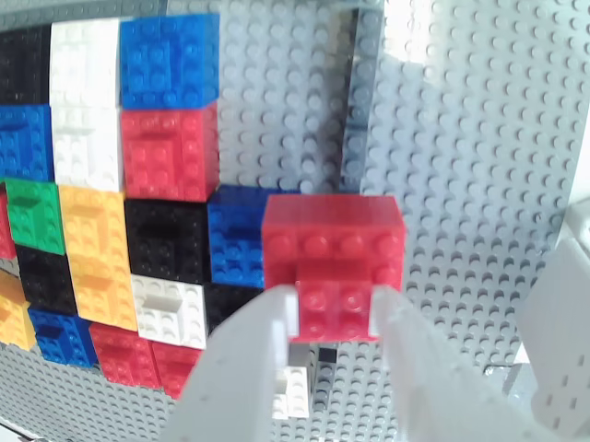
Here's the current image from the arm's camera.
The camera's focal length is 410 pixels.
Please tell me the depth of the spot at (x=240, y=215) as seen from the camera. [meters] 0.153
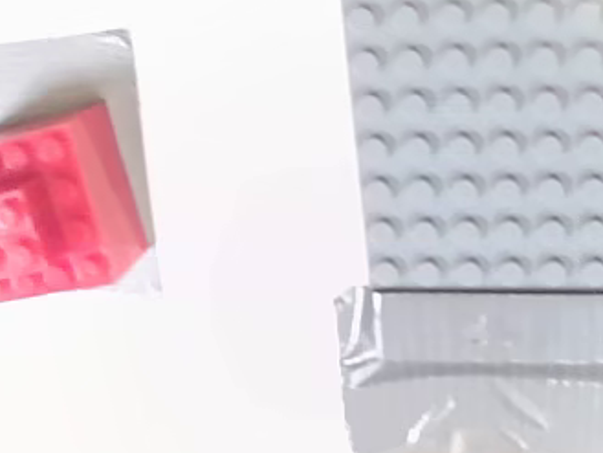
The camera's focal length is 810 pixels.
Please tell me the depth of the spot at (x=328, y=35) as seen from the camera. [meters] 0.169
